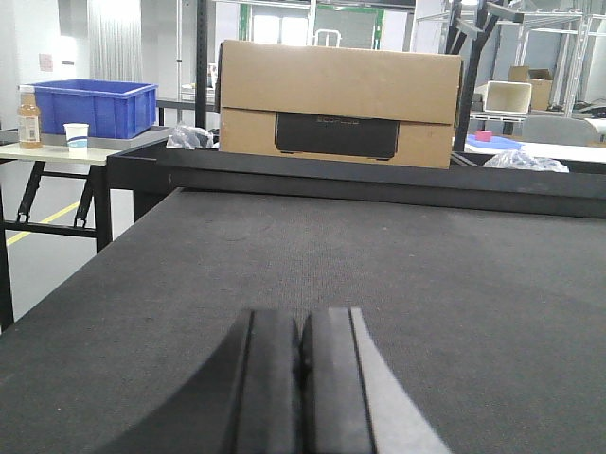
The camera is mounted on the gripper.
- What's the depth to the belt at (379, 255)? Give it in centimetres. Answer in JSON.
- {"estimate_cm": 64.7}
- What's the depth to the brown cardboard box at (337, 105)? Give it in centimetres. Answer in JSON.
- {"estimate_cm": 89.0}
- What's the depth to the blue crate at (94, 107)? Give it in centimetres. Answer in JSON.
- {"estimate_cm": 131.9}
- What's the depth to the bottle at (29, 119)? Give it in centimetres. Answer in JSON.
- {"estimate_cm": 124.8}
- What's the depth to the cup at (76, 135)? Give it in centimetres. Answer in JSON.
- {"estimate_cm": 127.7}
- What's the depth to the surface at (290, 323)? Give it in centimetres. Answer in JSON.
- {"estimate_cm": 10.1}
- When you look at this picture and think about how far things are from the camera, which would you say is nearer, the surface at (107, 123) or the surface at (355, 261)? Answer in JSON.
- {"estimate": "surface at (355, 261)"}
